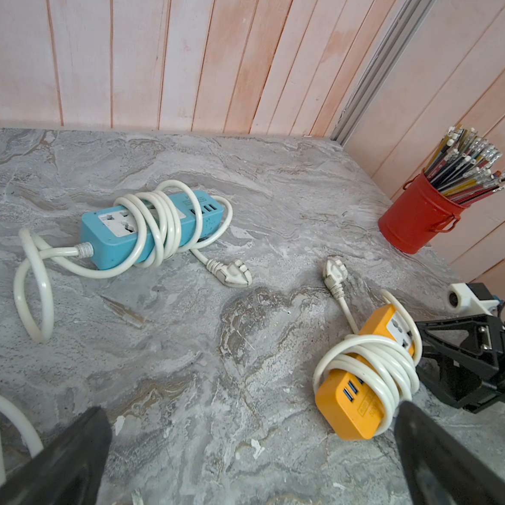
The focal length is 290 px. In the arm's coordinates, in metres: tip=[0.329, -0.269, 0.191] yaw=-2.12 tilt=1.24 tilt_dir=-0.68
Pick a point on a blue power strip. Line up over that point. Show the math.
Blue power strip: at (109, 226)
Going straight down, the gripper lands at: (171, 486)
Error right in the picture ~ -0.096 m
Error up in the picture ~ 0.166 m
Picture right, in the arm's axes = (cos(yaw), sin(yaw)) = (cos(-2.12), sin(-2.12)) = (-0.522, -0.853)
Picture up, in the arm's axes = (-sin(yaw), cos(yaw)) = (0.853, -0.522)
Move = error right * picture right + error up * picture up = -0.096 * (-0.522, -0.853) + 0.166 * (0.853, -0.522) = (0.192, -0.005) m
Goal = tip + move = (0.329, -0.269) + (0.192, -0.005) = (0.521, -0.274) m
Distance to move = sqrt(0.192**2 + (-0.005)**2) = 0.192 m
Already lined up (within 0.02 m)? 0.192 >= 0.02, so no
